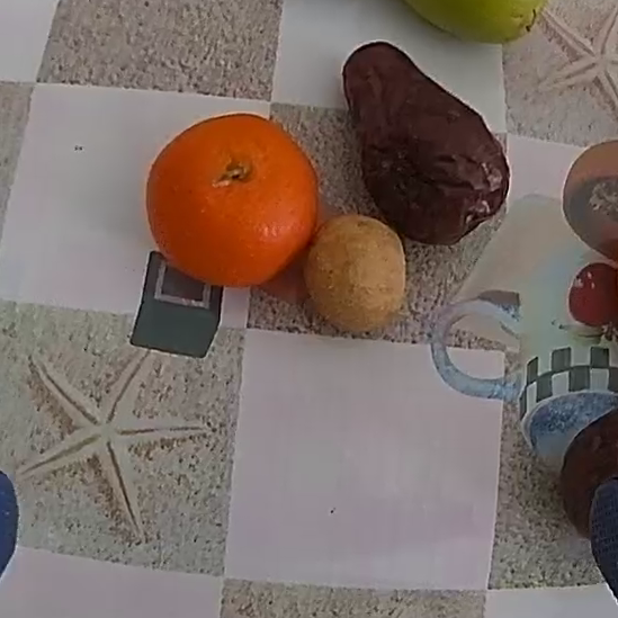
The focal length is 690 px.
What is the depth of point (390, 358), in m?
0.170
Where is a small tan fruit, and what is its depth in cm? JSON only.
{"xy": [357, 253], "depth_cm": 15.2}
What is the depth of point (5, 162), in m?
0.175
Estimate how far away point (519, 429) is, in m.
0.169
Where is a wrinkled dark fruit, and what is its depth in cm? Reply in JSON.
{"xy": [432, 162], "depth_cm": 15.2}
